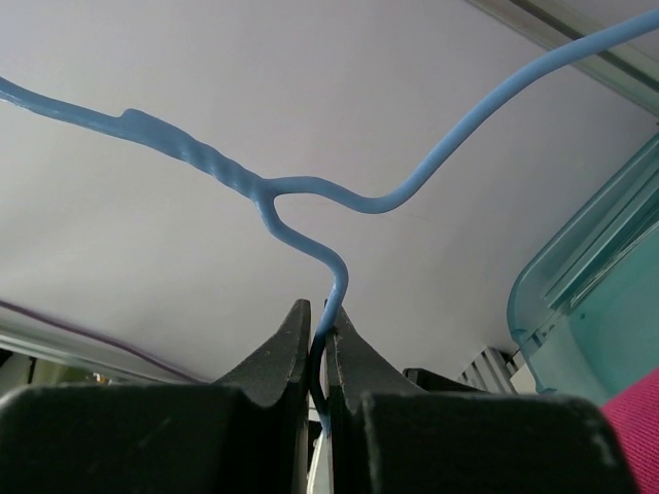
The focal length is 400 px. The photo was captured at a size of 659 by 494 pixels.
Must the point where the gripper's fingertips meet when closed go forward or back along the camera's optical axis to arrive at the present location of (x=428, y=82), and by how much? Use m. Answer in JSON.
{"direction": "forward", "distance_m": 0.342}

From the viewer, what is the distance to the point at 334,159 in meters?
0.54

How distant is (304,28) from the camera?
45.8 centimetres

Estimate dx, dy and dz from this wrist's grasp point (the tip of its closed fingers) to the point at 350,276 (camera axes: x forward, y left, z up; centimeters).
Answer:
(48.8, -3.7, -2.1)

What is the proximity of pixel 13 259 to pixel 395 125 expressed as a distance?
596 mm

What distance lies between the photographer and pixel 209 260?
61.6 centimetres

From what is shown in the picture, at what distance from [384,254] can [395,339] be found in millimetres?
177

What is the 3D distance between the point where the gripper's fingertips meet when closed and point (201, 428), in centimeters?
11.8

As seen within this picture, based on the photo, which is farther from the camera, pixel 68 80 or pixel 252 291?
pixel 252 291

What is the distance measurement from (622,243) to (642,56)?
0.24m

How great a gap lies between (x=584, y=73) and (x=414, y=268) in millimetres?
335

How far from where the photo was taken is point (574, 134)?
0.53 meters

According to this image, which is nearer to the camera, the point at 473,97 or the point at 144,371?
the point at 473,97

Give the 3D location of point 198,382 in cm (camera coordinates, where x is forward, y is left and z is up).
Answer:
(74.7, 24.4, -24.5)

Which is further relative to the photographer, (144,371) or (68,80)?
(144,371)

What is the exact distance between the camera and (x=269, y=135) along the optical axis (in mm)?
522

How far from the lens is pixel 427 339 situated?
0.71 metres

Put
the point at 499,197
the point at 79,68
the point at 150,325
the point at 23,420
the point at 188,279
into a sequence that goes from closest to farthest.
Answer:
the point at 23,420 → the point at 79,68 → the point at 499,197 → the point at 188,279 → the point at 150,325

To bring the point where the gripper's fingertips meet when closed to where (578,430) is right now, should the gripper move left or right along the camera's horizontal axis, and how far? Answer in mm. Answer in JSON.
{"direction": "right", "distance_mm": 23}

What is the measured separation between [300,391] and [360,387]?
0.036 feet

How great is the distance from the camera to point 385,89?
49.4cm

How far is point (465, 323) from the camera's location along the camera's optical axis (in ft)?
2.29

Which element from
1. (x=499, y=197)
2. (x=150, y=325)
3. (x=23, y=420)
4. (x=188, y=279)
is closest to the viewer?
(x=23, y=420)

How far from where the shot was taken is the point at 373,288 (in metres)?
0.65

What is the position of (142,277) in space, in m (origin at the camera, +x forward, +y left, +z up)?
(0.627, 0.292, -0.042)

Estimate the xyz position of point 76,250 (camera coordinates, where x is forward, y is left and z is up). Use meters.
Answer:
(0.599, 0.379, 0.000)

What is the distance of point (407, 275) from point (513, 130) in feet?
0.84
